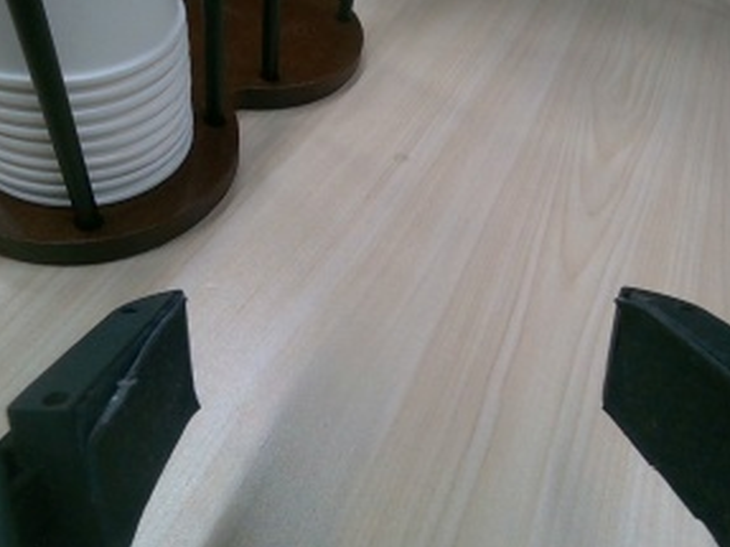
In this image, the depth of the spot at (527, 385) is roughly 6.9 in.
Of the two, the spot at (258, 11) and the spot at (586, 26), the one nearest the camera is the spot at (258, 11).
The range from the camera to the spot at (359, 304) is 7.2 in.
Relative to the camera, the spot at (647, 16) sits at a depth of 14.4 in.
Comparing how far the spot at (614, 248) and the spot at (189, 181) are from the camera, the farther is the spot at (614, 248).
